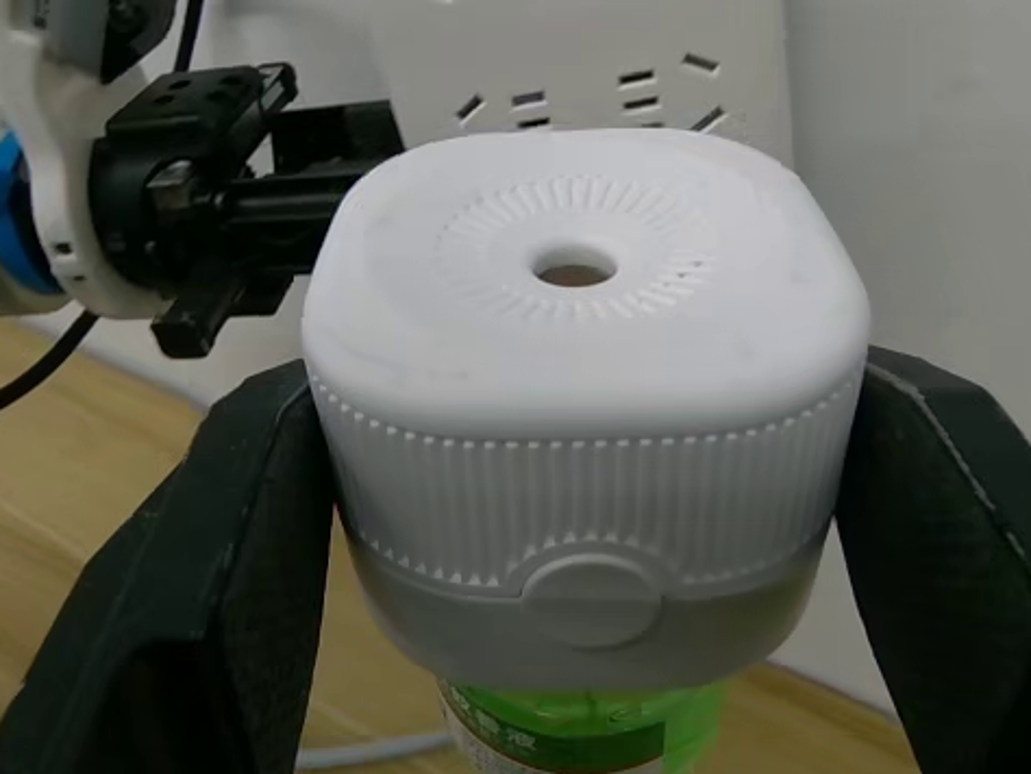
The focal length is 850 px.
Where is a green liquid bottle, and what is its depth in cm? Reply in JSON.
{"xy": [581, 748], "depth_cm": 10.2}
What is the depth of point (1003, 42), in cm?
19.0
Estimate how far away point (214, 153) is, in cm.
19.7
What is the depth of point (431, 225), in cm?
9.5
